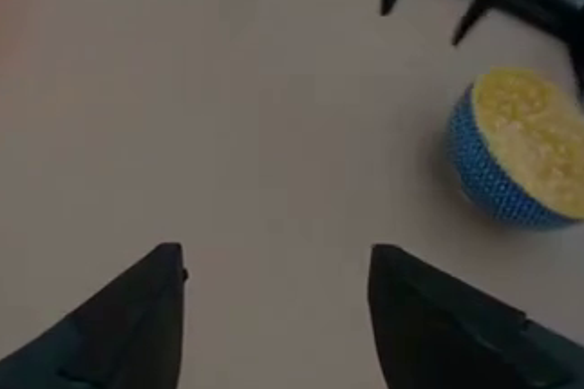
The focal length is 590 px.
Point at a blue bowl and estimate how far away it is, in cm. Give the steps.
Pixel: (492, 189)
Edge pixels: (451, 120), (539, 228)
Span in pixels = √((539 − 451)² + (228 − 120)²) = 139 px
Actual span ≈ 9.1 cm
Depth = focal length × actual span ÷ span in pixels = 590 × 9.1 ÷ 139 = 38.6 cm
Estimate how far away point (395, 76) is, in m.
0.47
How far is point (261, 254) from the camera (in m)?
0.33
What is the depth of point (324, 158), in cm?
38.7
